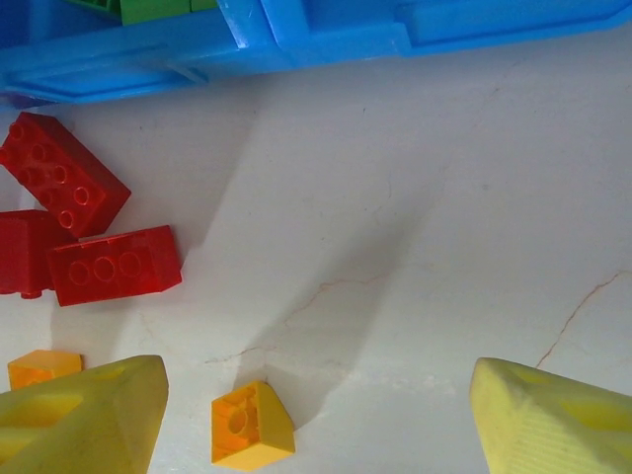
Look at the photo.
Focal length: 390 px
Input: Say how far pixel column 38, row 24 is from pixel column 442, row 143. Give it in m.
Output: 0.199
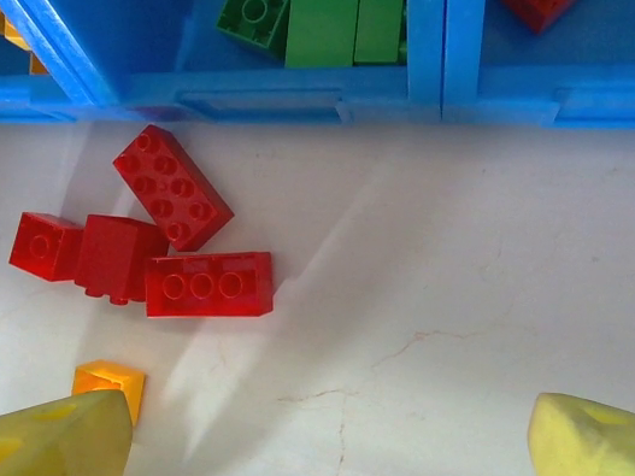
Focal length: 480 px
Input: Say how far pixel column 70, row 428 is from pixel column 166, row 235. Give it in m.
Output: 0.177
